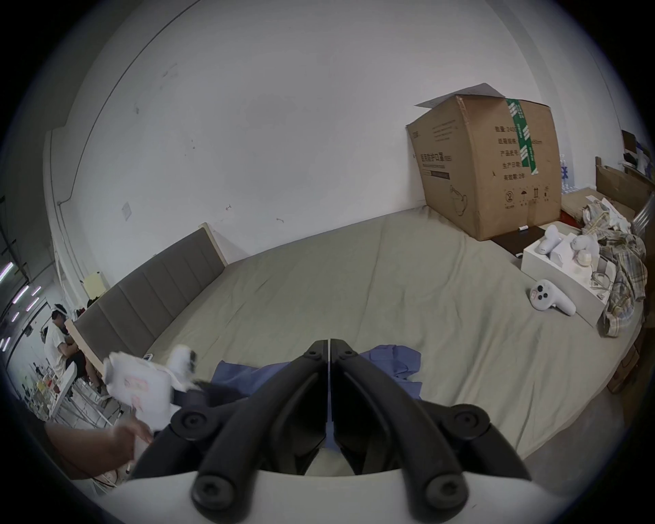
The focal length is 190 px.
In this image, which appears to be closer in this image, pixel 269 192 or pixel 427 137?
pixel 427 137

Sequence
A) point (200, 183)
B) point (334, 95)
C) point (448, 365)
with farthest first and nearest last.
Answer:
point (200, 183) → point (334, 95) → point (448, 365)

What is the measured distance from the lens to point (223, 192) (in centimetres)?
116.8

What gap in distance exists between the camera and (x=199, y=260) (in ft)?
3.73

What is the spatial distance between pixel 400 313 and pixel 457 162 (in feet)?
1.88

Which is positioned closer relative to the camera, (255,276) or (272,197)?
(255,276)

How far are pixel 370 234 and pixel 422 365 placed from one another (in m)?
0.71

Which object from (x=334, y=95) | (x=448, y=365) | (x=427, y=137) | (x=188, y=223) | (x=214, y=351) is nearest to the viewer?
(x=448, y=365)

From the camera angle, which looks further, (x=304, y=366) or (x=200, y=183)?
(x=200, y=183)

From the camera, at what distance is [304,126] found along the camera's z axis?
93.7 cm

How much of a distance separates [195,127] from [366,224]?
4.540 ft

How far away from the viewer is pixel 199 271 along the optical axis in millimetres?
1113

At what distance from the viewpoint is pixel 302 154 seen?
1020mm

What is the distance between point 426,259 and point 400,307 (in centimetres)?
22.4

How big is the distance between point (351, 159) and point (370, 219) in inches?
14.69

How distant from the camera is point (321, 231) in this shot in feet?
4.05

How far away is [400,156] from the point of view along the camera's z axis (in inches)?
37.89

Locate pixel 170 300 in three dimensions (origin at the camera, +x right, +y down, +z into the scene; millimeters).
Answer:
(-884, 212, 846)

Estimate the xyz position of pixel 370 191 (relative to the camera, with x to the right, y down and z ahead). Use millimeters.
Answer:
(254, -419, 1085)

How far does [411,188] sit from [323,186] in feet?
1.75

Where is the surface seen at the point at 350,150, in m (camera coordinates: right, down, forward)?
(0.129, -0.638, 0.984)

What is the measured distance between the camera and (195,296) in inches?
40.63

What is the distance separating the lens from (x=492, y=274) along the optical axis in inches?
15.33
